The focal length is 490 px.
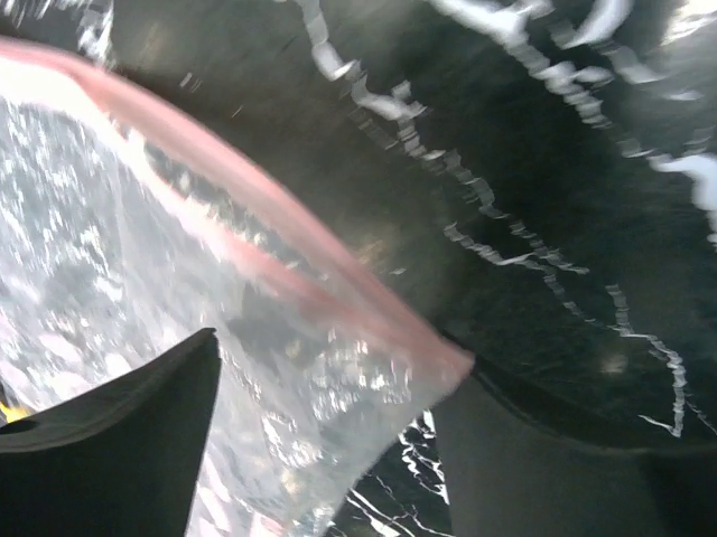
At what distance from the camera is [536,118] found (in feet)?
0.418

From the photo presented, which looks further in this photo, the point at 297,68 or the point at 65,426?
the point at 297,68

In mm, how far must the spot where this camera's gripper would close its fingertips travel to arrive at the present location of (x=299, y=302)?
45

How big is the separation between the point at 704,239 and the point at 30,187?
24.8cm

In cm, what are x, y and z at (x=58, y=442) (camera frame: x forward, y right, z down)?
(6.0, -3.9, 2.3)

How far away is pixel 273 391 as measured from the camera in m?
0.230

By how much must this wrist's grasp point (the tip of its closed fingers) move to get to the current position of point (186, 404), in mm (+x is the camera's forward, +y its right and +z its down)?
(-38, -29, 11)

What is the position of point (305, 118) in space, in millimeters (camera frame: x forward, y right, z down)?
(149, -17, -46)

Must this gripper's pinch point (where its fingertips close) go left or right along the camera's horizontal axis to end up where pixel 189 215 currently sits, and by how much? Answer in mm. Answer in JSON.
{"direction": "left", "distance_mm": 53}

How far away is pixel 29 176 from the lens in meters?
0.200

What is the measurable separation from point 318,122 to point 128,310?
15.4 centimetres

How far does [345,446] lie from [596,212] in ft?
0.549

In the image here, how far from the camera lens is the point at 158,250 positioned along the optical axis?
0.660ft

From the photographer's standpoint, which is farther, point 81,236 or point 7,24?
point 81,236

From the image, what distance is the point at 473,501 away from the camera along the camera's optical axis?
0.332ft

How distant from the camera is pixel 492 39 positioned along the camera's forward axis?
12.0cm

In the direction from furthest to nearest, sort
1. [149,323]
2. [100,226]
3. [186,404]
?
[149,323] > [100,226] > [186,404]

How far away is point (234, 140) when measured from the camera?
162 mm

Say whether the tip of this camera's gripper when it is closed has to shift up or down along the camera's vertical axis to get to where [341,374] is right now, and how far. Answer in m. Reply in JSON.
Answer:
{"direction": "down", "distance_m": 0.025}

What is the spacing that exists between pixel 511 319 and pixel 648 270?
0.043m

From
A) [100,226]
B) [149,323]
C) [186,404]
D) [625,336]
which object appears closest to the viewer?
[186,404]

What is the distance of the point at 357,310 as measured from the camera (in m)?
0.185

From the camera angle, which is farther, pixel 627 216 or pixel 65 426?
pixel 627 216

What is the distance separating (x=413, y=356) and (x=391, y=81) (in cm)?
10.3

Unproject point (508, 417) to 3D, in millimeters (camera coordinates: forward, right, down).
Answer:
(82, 25, 25)

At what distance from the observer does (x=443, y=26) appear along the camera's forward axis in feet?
0.399

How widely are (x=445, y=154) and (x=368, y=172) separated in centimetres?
2.5
